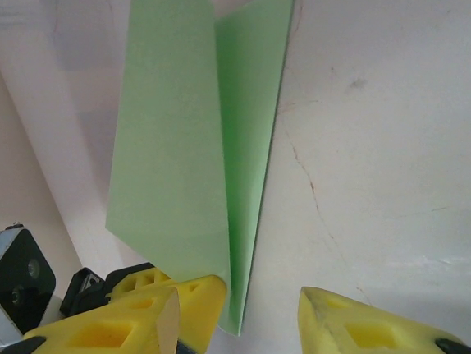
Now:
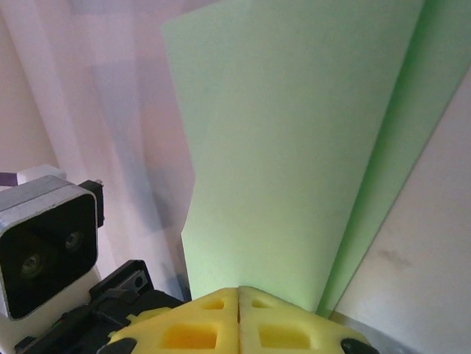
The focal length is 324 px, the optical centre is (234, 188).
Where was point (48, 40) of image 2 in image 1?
[65, 72]
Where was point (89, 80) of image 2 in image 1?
[112, 88]
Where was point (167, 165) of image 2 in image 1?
hidden
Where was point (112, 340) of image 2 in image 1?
on the gripper
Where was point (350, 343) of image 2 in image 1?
on the gripper
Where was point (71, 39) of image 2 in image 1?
[96, 57]
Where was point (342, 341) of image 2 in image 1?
on the gripper
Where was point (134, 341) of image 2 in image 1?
on the gripper
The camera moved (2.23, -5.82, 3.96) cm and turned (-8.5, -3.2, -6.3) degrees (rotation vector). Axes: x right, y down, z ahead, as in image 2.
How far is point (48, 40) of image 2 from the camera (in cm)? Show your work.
Same point in image 1: (65, 72)
Lens distortion: small
Corrected for the turn = (65, 72) rotated by (8.5, 3.2, 6.3) degrees = (93, 0)
Shift in x = 93 - 48 = 45 px
Pixels from centre = 93 - 234 = -141 px
Depth = (focal length * move right - pixels from centre * move ahead) / shift = (324 * 2.23 - (-141) * 3.96) / 45 = (722.52 - (-558.36)) / 45 = 1280.88 / 45 = 28.5 cm
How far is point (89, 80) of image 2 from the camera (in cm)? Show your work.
Same point in image 1: (112, 88)
Lens distortion: small
Corrected for the turn = (112, 88) rotated by (8.5, 3.2, 6.3) degrees = (140, 22)
Shift in y = 22 - 80 = -58 px
Pixels from centre = 22 - 188 = -166 px
Depth = (focal length * move down - pixels from centre * move ahead) / shift = (324 * (-5.82) - (-166) * 3.96) / (-58) = (-1885.68 - (-657.36)) / (-58) = -1228.32 / (-58) = 21.2 cm
